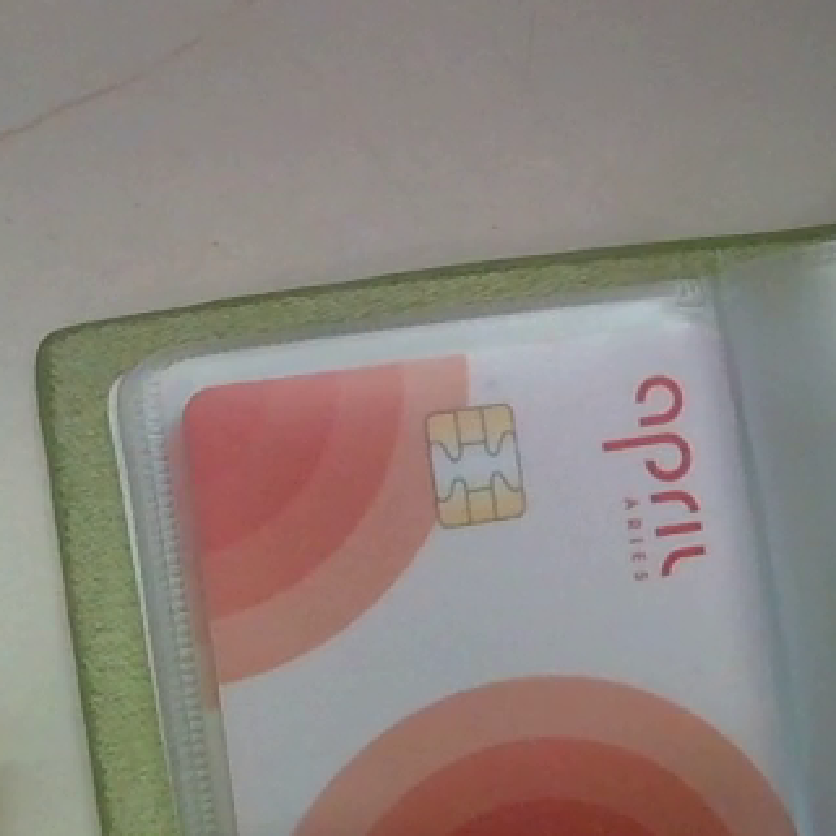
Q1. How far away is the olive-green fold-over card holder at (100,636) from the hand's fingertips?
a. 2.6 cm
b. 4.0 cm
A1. b.

